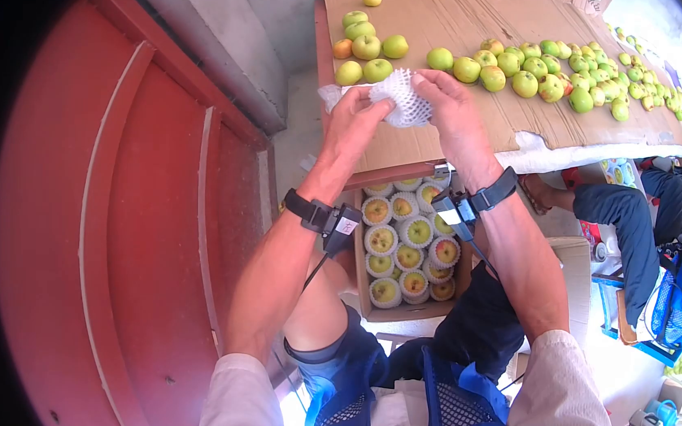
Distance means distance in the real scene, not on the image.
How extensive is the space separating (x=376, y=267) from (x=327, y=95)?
445 millimetres

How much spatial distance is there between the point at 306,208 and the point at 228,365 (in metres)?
0.209

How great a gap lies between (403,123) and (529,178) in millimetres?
714

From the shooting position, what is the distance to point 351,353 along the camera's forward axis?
398mm

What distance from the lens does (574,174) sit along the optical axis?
639mm

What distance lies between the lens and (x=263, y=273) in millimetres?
287

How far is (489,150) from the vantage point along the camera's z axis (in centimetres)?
24.9

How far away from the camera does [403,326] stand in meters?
0.755

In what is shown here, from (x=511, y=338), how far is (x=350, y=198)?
466 millimetres

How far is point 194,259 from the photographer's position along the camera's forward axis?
48.0 cm

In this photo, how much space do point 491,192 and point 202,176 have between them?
0.603m

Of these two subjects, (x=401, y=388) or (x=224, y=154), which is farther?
(x=224, y=154)

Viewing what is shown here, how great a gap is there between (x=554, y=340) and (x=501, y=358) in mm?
163

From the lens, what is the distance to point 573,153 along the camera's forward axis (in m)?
0.362

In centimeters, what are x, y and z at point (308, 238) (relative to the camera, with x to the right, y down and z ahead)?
(-4.0, 3.1, 30.6)

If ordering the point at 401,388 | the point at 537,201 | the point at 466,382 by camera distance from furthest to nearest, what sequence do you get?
the point at 537,201 > the point at 401,388 > the point at 466,382

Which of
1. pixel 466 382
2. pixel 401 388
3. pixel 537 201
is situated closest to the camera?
pixel 466 382

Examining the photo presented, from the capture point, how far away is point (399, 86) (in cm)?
28.8

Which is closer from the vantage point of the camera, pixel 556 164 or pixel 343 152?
pixel 343 152

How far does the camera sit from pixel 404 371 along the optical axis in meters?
0.438

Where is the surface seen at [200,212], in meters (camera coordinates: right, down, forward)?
(-0.338, -0.008, 0.530)

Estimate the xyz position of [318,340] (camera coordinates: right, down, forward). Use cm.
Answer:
(-4.0, 20.2, 36.3)
